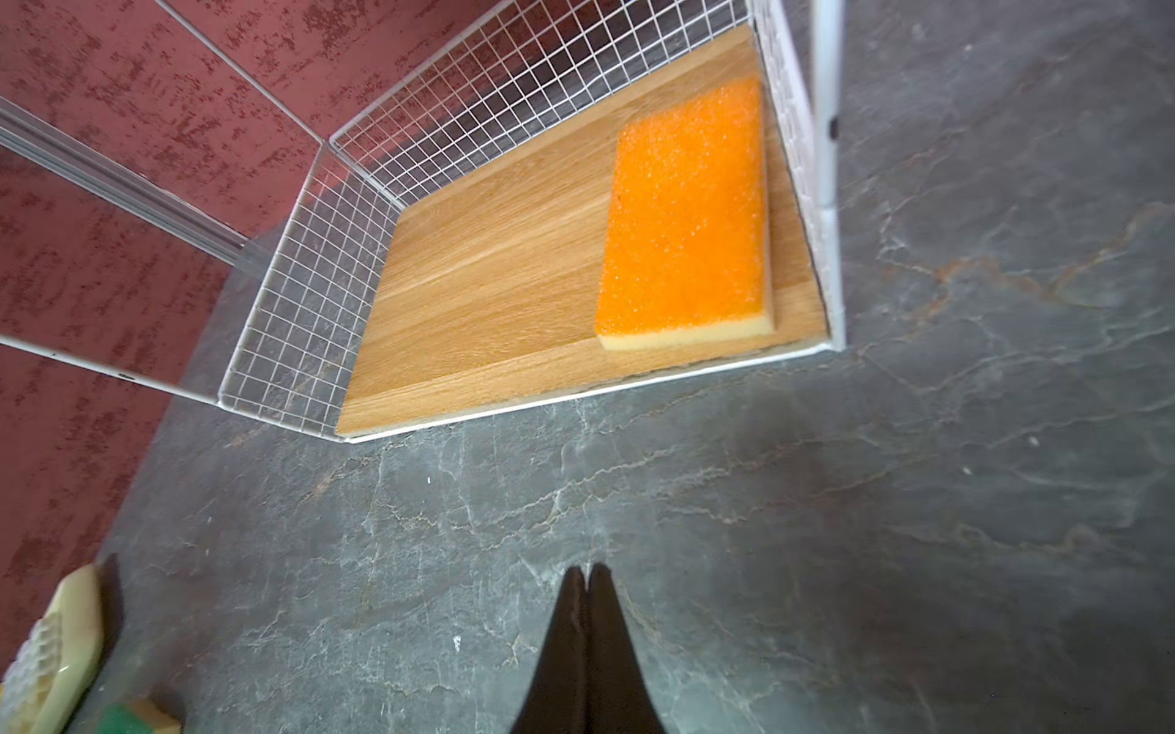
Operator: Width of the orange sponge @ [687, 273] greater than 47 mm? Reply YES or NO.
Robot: YES
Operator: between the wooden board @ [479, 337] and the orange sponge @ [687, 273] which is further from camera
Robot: The wooden board
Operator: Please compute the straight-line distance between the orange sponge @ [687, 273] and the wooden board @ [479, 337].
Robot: 127 mm
